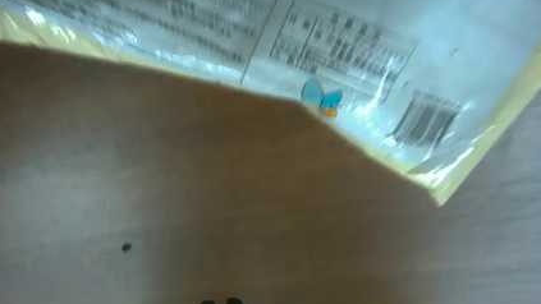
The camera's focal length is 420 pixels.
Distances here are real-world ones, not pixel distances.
Measured point to point, the point at (358, 72) and the point at (239, 105) are 5.6 cm apart.
Measured from the camera, the point at (358, 72) is 19.2 cm away.
The distance between the camera and the point at (536, 277) comes out to 26.7 cm.
Measured point to point, the point at (536, 277) and the point at (521, 106) are 12.8 cm apart.
